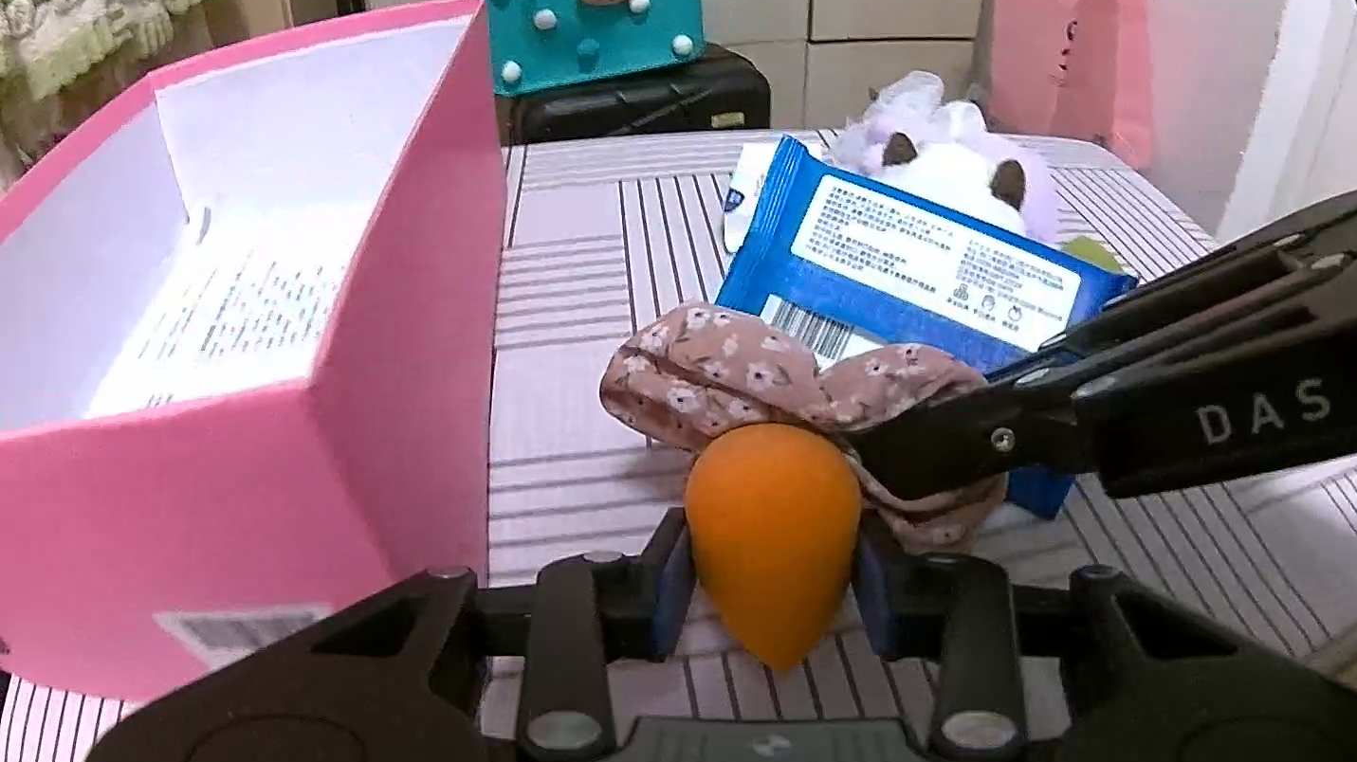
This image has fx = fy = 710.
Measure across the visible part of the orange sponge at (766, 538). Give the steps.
Actual size ~ 4.8 cm
Edges: (746, 647), (787, 425)
Size in pixels = sqrt((787 - 746)**2 + (647 - 425)**2) = 226 px
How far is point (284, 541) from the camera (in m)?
0.10
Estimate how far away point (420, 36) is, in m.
0.29
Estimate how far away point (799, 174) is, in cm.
23.2
